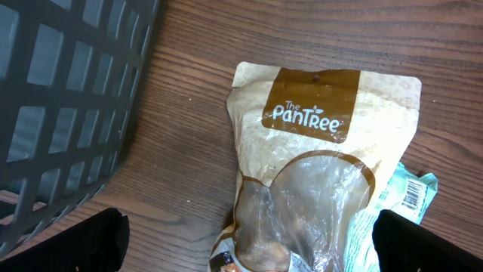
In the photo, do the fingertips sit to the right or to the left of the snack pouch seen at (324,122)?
left

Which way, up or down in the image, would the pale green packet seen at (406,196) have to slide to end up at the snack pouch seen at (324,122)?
up

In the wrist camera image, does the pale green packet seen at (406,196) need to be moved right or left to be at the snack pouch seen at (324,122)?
left

